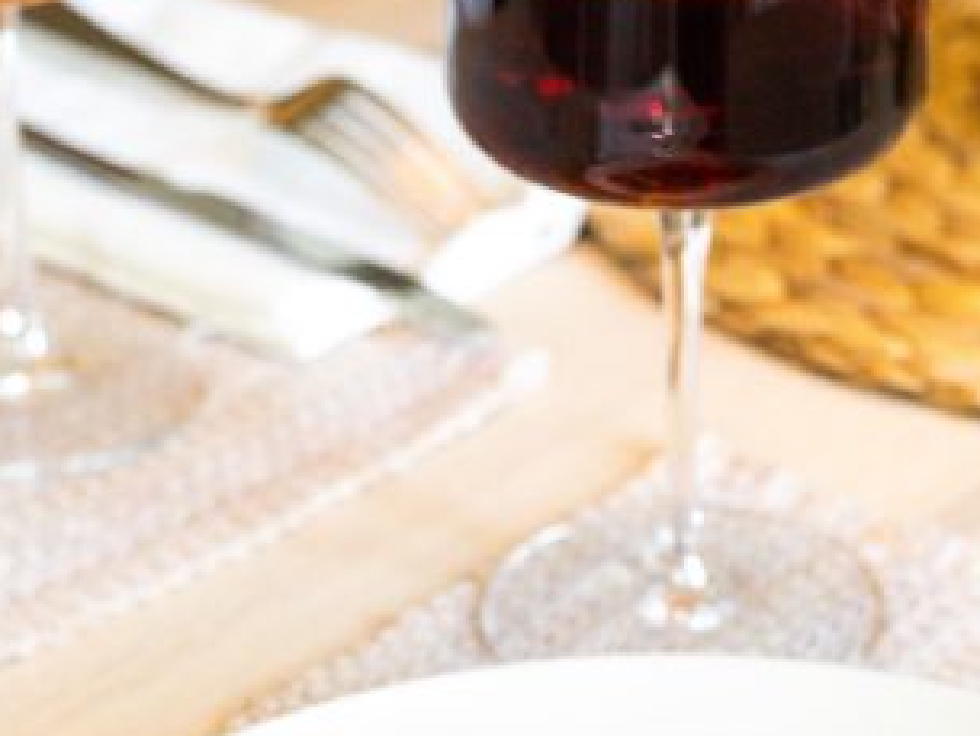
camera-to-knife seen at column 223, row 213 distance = 117 centimetres
